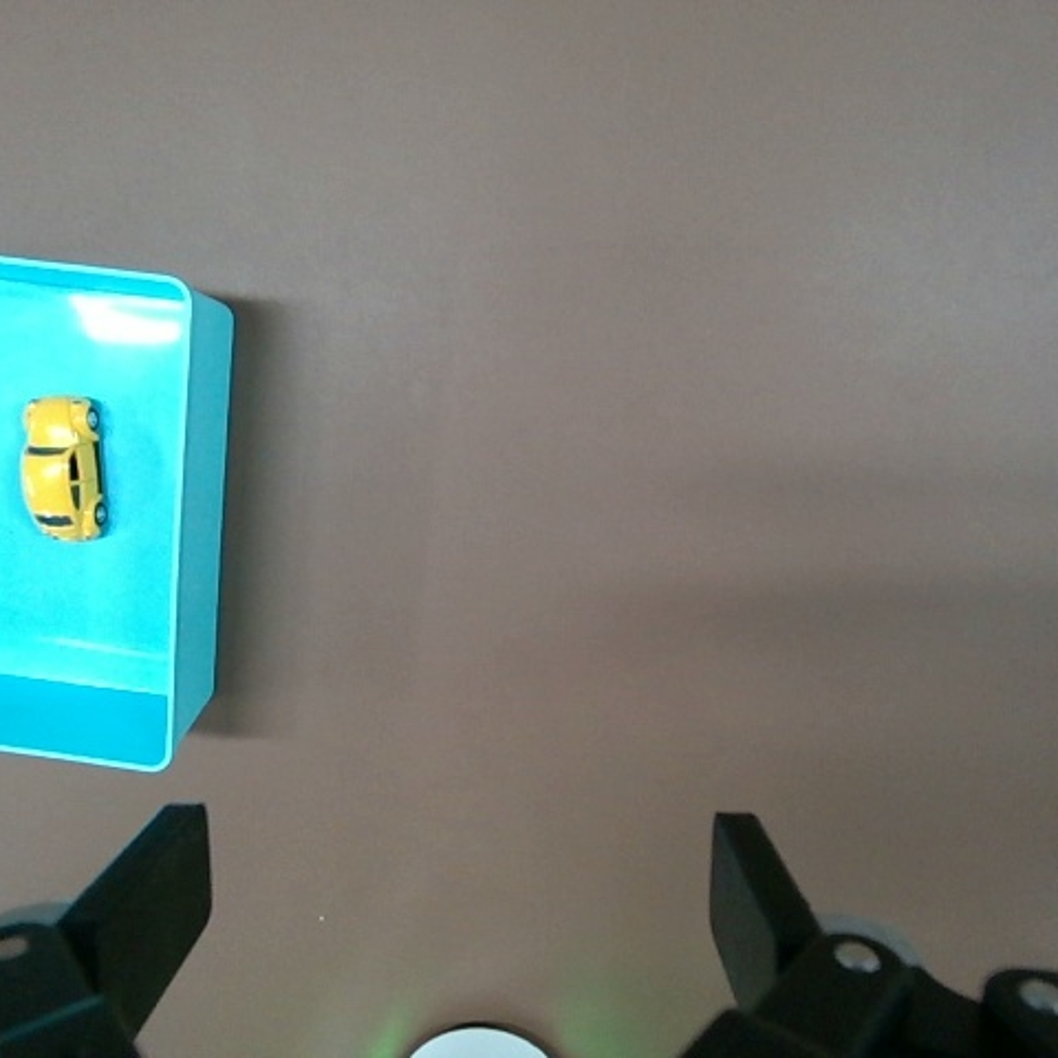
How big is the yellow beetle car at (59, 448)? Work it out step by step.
Real size ≈ 10.2 cm
Edge pixels: (55, 398), (68, 541)
Apparent size = √((68 - 55)² + (541 - 398)²) = 144 px
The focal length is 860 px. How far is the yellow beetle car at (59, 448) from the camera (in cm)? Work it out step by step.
Distance from the camera = focal length · real size / apparent size = 860 · 10.2 / 144 = 60.9 cm
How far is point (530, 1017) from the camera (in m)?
0.710
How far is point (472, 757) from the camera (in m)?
0.666
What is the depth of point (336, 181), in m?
0.588
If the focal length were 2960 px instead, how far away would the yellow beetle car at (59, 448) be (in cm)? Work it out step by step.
Distance from the camera = focal length · real size / apparent size = 2960 · 10.2 / 144 = 209.7 cm
